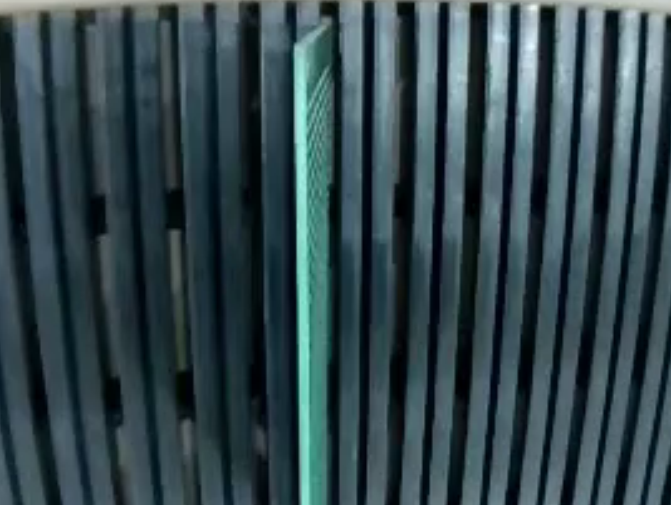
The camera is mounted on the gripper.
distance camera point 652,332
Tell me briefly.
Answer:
I'd say 8.5 in.
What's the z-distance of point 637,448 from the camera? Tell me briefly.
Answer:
Approximately 8.9 in.
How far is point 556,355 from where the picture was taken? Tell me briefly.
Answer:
Its depth is about 8.4 in.
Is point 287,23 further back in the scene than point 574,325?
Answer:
No.
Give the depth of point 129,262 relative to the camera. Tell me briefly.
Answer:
Roughly 7.1 in.
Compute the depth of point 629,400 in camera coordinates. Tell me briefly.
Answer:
About 8.8 in from the camera.
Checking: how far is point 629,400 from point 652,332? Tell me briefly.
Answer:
Best guess: 0.8 in.
